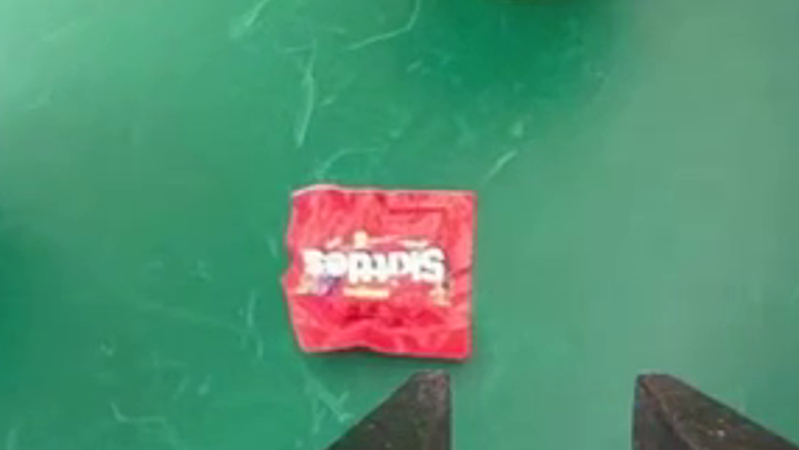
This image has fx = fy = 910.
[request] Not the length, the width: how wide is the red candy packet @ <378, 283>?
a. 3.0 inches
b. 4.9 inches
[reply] a
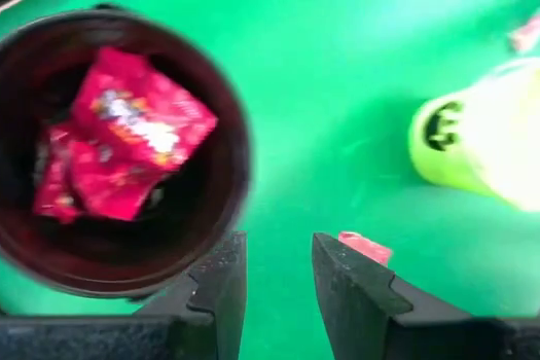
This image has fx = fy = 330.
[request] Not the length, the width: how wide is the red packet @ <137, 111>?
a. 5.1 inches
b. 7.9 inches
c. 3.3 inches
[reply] c
